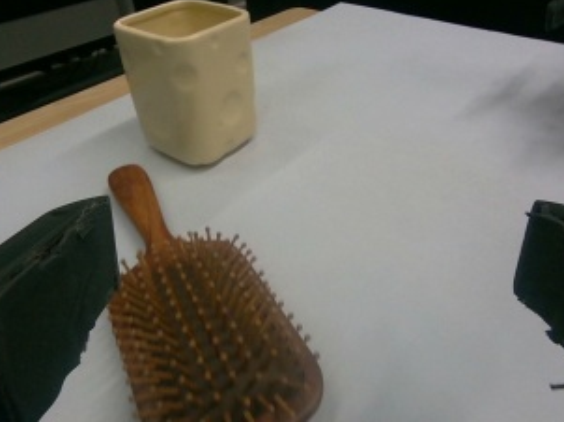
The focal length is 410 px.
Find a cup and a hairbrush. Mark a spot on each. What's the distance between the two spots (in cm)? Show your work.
Cup: pixel (183, 40), depth ≈ 27.2 cm
Hairbrush: pixel (221, 365), depth ≈ 17.5 cm
Gap across the image ≈ 18.3 cm
Depth gap = 27.2 − 17.5 = 9.7 cm
Total distance = √(gap across the image² + depth gap²) = √(18.3² + 9.7²) = 20.7 cm
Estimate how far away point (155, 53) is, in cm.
28.2
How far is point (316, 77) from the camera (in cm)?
47.6
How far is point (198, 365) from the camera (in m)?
0.174
